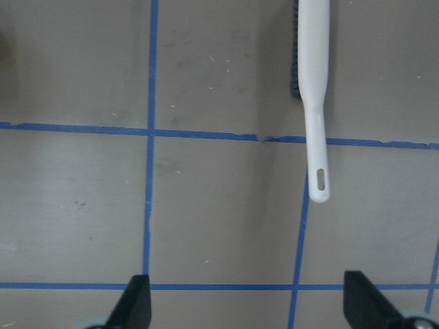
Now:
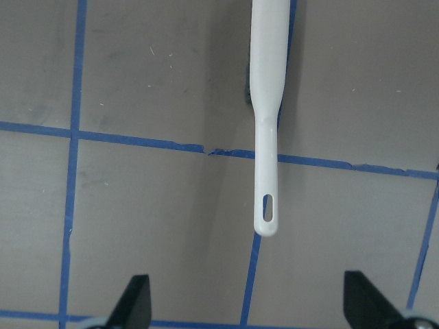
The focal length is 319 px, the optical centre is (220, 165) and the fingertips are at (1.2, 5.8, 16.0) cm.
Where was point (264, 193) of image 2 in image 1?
[317, 167]
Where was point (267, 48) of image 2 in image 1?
[313, 49]
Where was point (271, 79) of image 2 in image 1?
[317, 74]
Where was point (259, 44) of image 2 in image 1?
[306, 45]
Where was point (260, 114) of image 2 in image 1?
[309, 103]
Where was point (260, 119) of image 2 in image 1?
[309, 108]
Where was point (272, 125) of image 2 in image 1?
[319, 113]
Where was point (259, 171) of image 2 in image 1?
[311, 150]
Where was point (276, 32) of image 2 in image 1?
[320, 35]
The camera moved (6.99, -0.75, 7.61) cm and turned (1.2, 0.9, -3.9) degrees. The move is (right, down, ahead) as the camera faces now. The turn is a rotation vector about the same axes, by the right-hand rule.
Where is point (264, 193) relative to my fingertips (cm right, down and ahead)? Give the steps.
Same point in image 1: (317, 167)
Lens distortion: small
Without the rotation = (317, 167) rotated by (-1.2, -0.9, 3.9) degrees = (311, 180)
Disparity in x = 311 - 264 = 47 px
Pixels from centre = 311 - 220 = 91 px
Depth = (focal length * move right - pixels from centre * move ahead) / disparity = (319 * 6.99 - 91 * 7.61) / 47 = (2229.81 - 692.51) / 47 = 1537.3 / 47 = 32.7 cm
Right of the camera = (x - centre x) * depth / focal length = (264 - 220) * 32.7 / 319 = 4.5 cm
Down from the camera = (y - centre y) * depth / focal length = (193 - 165) * 32.7 / 319 = 2.9 cm
Offset = (right, down, depth) - fingertips = (4.5, 2.9, 32.7) - (1.2, 5.8, 16.0) = (3.3, -2.9, 16.7) cm
Between the fingers? no
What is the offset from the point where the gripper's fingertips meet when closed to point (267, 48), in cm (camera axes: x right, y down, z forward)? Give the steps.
Same point in image 1: (313, 49)
Lens distortion: small
Without the rotation = (313, 49) rotated by (-1.2, -0.9, 3.9) degrees = (314, 63)
Disparity in x = 314 - 267 = 47 px
Pixels from centre = 314 - 220 = 94 px
Depth = (focal length * move right - pixels from centre * move ahead) / disparity = (319 * 6.99 - 94 * 7.61) / 47 = (2229.81 - 715.34) / 47 = 1514.47 / 47 = 32.2 cm
Right of the camera = (x - centre x) * depth / focal length = (267 - 220) * 32.2 / 319 = 4.7 cm
Down from the camera = (y - centre y) * depth / focal length = (48 - 165) * 32.2 / 319 = -11.8 cm
Offset = (right, down, depth) - fingertips = (4.7, -11.8, 32.2) - (1.2, 5.8, 16.0) = (3.5, -17.6, 16.2) cm
Between the fingers? no
